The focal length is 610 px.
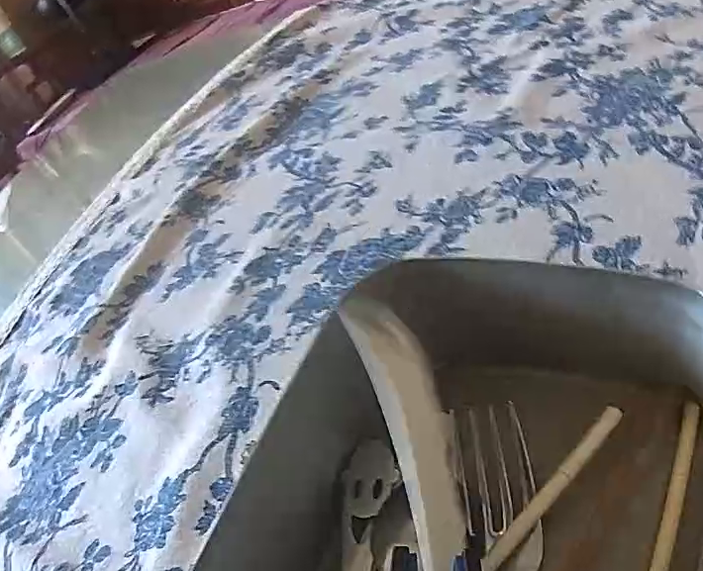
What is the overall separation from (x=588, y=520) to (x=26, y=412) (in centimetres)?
32.7

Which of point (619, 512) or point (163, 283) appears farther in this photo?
point (163, 283)

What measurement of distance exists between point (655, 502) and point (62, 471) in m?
0.276

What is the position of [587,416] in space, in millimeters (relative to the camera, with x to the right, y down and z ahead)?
(77, 41, 185)

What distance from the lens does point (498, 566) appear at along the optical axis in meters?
0.159

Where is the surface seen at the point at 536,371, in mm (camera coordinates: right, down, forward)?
(63, 28, 200)

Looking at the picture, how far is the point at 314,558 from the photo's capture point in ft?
0.600

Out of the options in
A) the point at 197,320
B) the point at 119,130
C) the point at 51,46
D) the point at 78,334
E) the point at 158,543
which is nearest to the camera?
the point at 158,543

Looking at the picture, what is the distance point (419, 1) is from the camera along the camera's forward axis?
581 mm

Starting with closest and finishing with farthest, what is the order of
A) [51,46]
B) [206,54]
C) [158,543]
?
[158,543] → [206,54] → [51,46]

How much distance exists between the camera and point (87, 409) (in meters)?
0.305

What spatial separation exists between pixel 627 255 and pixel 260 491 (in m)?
0.173

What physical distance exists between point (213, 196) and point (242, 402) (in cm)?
19.9

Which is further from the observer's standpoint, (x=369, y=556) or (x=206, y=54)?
(x=206, y=54)

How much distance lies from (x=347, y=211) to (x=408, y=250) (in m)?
0.060

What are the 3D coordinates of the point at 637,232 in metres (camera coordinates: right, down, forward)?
(0.121, -0.027, 0.243)

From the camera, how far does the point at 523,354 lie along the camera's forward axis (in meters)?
0.198

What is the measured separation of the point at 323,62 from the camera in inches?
21.00

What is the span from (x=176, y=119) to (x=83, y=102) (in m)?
1.032

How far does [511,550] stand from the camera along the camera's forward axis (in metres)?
0.160

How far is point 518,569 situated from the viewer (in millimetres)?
158

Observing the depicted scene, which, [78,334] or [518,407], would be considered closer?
[518,407]

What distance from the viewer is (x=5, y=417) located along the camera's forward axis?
34.7 centimetres
